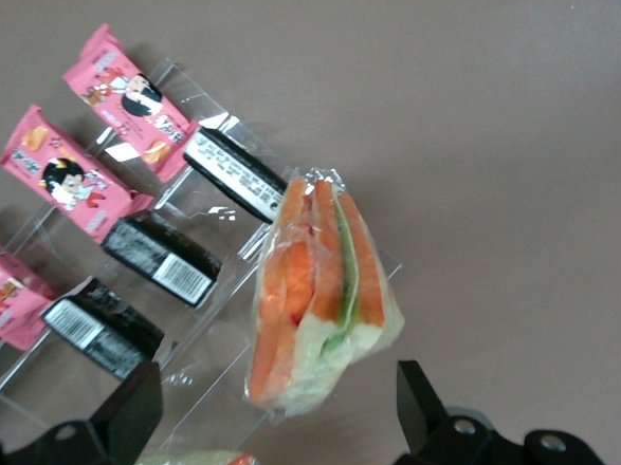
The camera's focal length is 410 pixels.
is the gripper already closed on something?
No, the jaws are apart with nothing held between them.
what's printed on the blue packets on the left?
Those packets are pink, not blue, and they show a cartoon character with black hair.
What's nearer the camera in this picture, the sandwich at pixel (322, 290) or point (463, 422)? Reply in plain English.
It looks like point (463, 422) is nearer.
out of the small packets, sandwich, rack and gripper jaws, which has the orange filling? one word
Sandwich
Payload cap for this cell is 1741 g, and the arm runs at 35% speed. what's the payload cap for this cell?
The payload cap is 1741 g.
